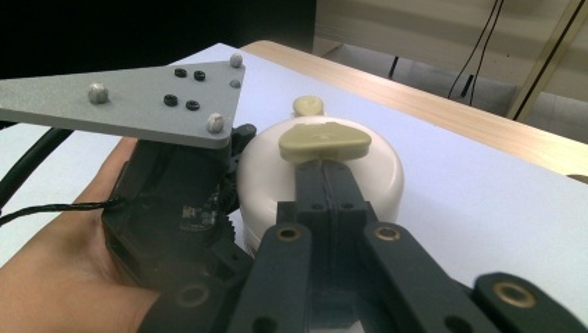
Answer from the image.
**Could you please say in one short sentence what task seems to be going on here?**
A gripper seems to be grasping or placing a cream-coloured piece on top of a round white object.

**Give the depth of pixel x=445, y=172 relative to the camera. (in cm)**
28.7 centimeters.

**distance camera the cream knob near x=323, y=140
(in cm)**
10.1 centimeters.

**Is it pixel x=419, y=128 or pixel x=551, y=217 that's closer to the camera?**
Pixel x=551, y=217.

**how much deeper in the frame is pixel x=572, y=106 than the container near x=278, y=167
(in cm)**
133.2 centimeters.

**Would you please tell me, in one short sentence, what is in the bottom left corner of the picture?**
It is a person's hand.

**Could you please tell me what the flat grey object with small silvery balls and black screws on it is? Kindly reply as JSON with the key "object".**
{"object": "flat plate"}

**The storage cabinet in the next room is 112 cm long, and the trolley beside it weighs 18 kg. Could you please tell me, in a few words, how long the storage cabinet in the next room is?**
112 cm long

